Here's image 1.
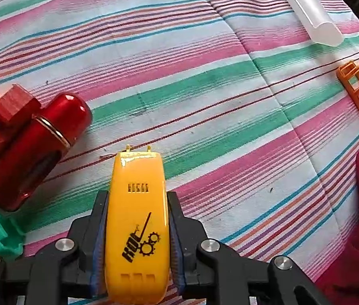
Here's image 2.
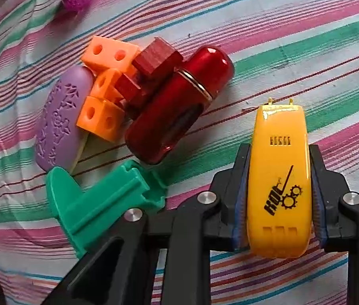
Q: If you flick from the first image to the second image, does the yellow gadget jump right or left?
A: right
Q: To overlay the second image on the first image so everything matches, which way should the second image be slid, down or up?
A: down
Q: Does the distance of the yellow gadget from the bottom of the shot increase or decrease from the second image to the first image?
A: decrease
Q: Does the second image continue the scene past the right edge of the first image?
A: no
